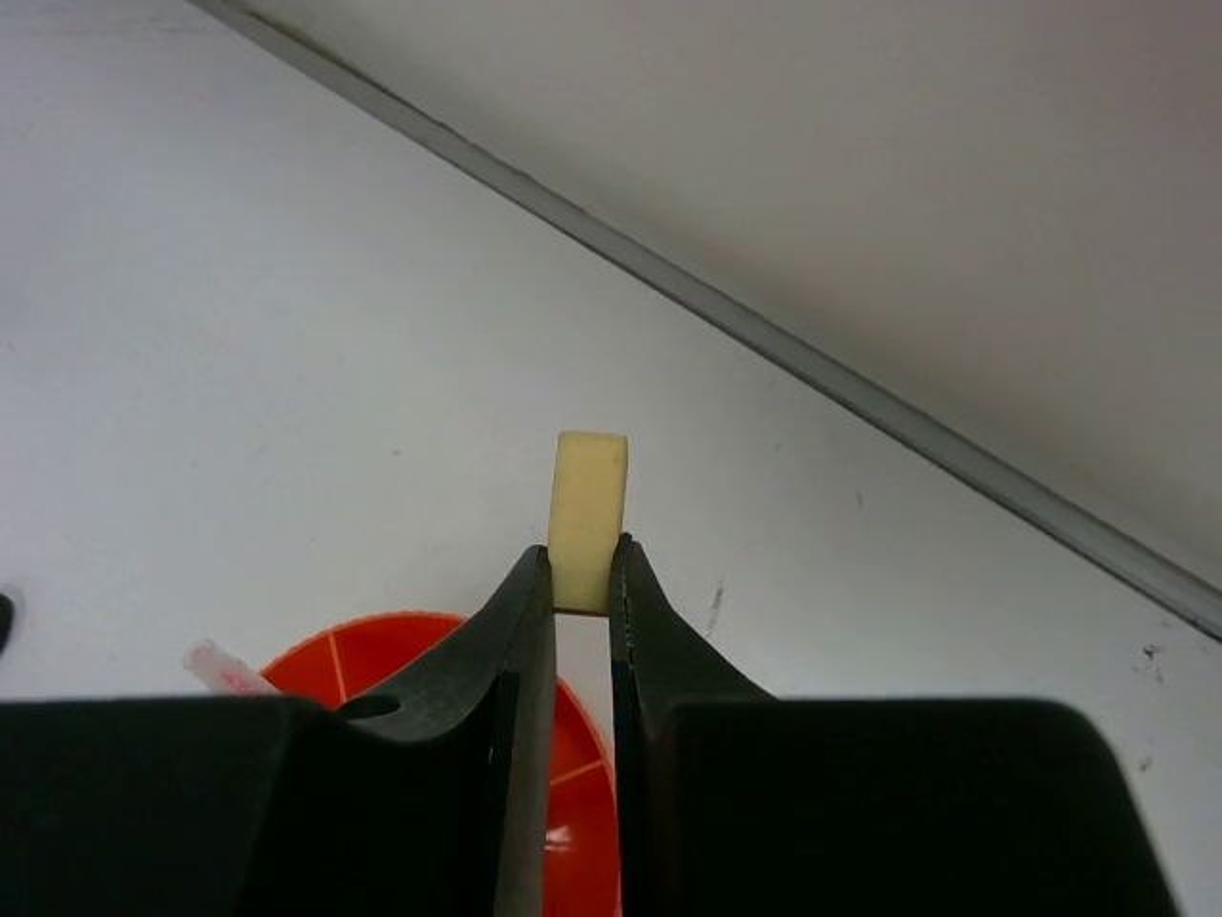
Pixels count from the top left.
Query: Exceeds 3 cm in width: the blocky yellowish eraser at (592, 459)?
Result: No
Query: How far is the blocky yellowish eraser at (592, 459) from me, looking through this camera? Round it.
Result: 14 cm
